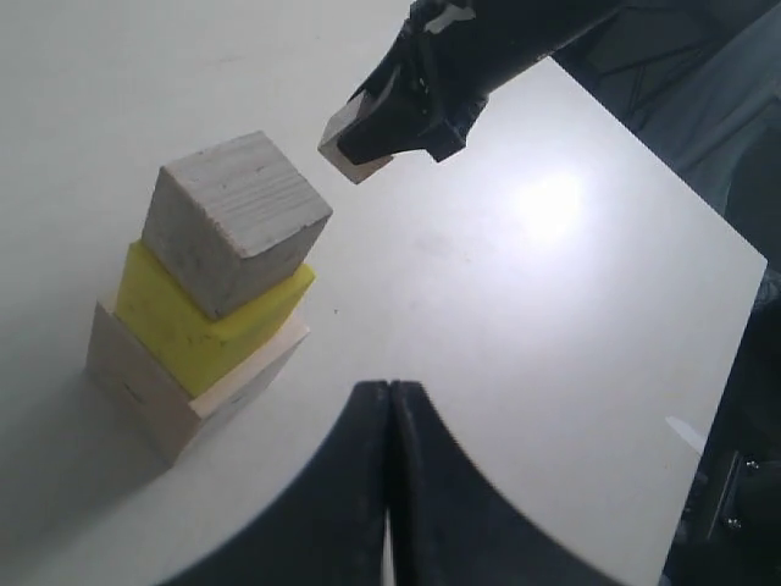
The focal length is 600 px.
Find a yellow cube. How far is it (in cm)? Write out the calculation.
Location: (199, 348)
Edge pixels: (115, 312), (273, 334)
Apparent span = √((273 − 115)² + (334 − 312)²) = 160 px
True span ≈ 7.7 cm
Distance = focal length × true span / apparent span = 600 × 7.7 / 160 = 28.9 cm
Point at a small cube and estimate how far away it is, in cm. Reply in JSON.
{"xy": [234, 219], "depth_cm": 22.8}
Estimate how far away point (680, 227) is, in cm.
75.2
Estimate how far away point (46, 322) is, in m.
0.361
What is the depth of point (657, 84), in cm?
212.3
